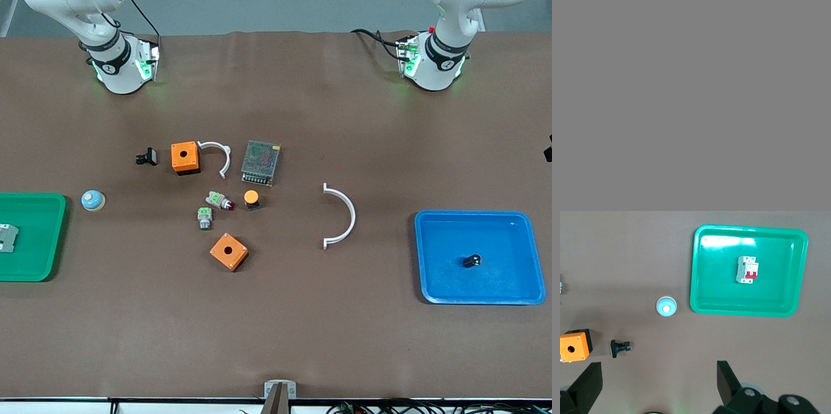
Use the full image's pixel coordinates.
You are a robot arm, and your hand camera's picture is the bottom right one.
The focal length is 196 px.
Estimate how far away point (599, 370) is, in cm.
14.4
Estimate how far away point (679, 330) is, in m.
0.64
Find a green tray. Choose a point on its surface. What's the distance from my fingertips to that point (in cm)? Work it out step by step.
Where the fingertips would meet: pixel (659, 364), depth ≈ 16.4 cm
Green tray: pixel (711, 273), depth ≈ 60.8 cm
Forward = object depth − fingertip depth = 60.8 − 16.4 = 44.4 cm
Right of the fingertips ≈ 13.3 cm
Down from the fingertips ≈ -12.4 cm
Total distance = √(forward² + right² + down²) = √(44.4² + 13.3² + (-12.4)²) = 48.0 cm
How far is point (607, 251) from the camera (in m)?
0.59
